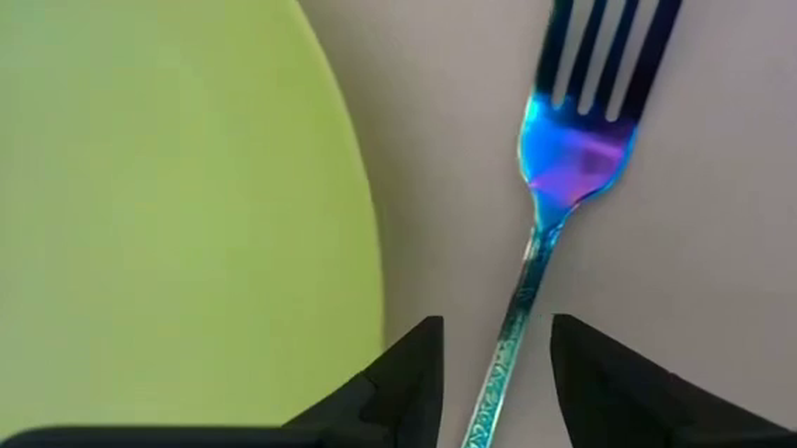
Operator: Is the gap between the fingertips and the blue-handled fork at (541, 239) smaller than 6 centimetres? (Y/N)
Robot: Y
